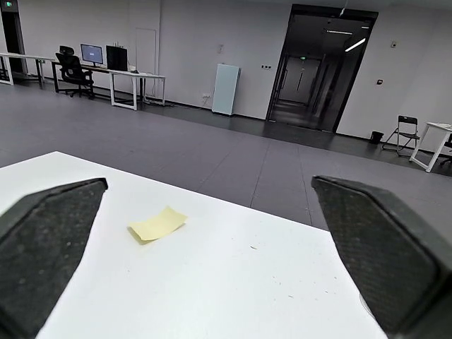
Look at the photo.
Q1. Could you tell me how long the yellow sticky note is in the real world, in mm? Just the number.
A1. 88

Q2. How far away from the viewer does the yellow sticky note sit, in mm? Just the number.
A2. 362

